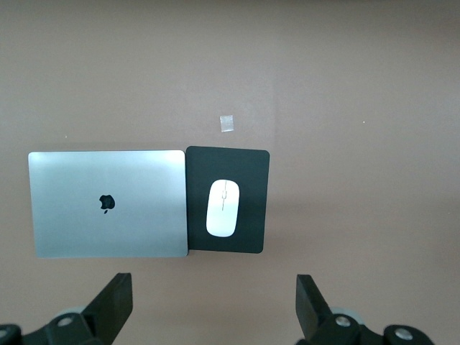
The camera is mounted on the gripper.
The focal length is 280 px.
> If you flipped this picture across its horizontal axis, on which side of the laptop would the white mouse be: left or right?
right
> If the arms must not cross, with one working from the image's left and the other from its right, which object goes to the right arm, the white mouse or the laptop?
the white mouse
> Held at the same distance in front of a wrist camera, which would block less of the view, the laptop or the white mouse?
the white mouse
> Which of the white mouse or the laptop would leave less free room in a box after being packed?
the laptop
